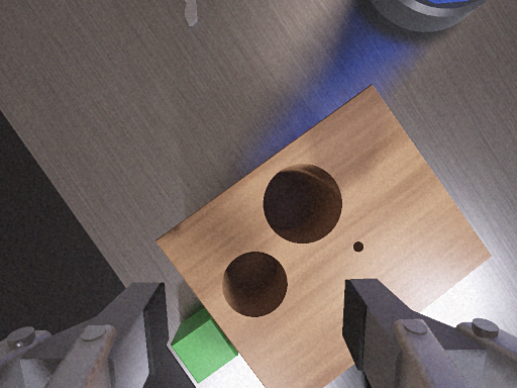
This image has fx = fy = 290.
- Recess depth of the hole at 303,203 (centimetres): 4.9
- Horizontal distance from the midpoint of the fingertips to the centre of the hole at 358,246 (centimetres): 4.8
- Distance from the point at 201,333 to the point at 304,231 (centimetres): 8.1
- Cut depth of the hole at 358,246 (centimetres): 0.4
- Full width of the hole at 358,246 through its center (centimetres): 0.5
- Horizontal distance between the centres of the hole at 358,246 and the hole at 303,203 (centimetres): 3.0
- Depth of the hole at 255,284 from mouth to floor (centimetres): 3.2
